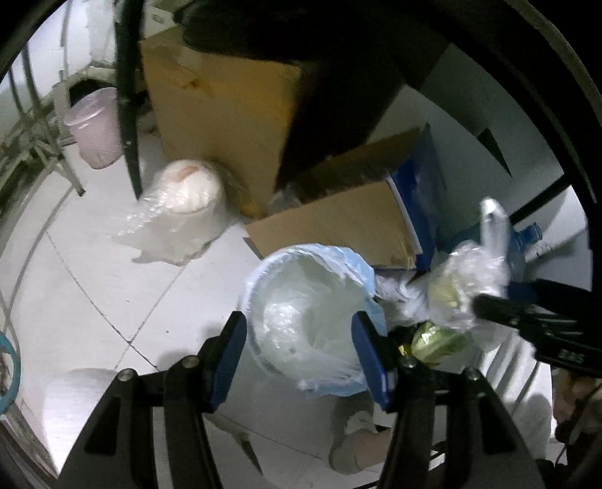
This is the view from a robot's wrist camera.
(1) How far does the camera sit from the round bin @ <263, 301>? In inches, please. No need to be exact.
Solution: 15in
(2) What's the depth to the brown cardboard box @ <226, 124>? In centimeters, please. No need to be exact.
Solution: 41cm
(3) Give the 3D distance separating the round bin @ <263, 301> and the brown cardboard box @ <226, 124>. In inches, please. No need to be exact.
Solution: 14in
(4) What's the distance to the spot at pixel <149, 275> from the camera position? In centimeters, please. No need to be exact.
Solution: 54cm
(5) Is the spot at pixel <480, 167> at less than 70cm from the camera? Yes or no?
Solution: Yes
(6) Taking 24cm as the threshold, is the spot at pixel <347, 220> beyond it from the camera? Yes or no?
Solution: Yes
